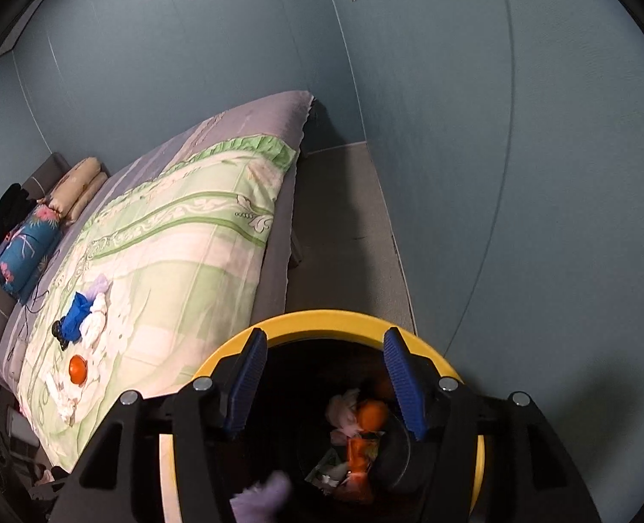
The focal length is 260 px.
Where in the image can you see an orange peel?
(371, 415)

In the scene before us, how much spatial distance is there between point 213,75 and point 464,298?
1704 millimetres

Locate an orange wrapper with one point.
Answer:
(359, 457)

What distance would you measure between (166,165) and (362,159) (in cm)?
105.0

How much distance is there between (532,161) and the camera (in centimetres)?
10.7

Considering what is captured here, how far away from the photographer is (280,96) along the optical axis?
120.0 cm

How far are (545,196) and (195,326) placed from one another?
15.34 inches

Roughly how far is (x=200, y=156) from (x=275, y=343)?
2.675 feet

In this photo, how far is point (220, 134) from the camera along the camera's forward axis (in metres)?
0.980

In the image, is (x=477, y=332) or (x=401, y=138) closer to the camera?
(x=477, y=332)

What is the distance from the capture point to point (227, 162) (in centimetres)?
59.1

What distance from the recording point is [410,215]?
58.1cm

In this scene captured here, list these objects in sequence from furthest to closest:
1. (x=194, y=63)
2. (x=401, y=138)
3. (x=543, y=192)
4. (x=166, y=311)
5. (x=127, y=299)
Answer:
1. (x=194, y=63)
2. (x=401, y=138)
3. (x=127, y=299)
4. (x=166, y=311)
5. (x=543, y=192)

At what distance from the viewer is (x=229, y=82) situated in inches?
48.91

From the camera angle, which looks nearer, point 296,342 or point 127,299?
point 296,342

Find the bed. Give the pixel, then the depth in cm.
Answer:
(189, 228), 43.5 cm

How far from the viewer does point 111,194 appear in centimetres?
115.1

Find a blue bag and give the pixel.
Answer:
(76,316)

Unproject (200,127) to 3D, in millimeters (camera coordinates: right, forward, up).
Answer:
(-731, 1303, 804)

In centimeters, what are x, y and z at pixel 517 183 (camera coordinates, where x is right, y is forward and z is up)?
(12.6, 13.0, 5.1)

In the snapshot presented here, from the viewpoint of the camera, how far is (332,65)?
1.184 metres
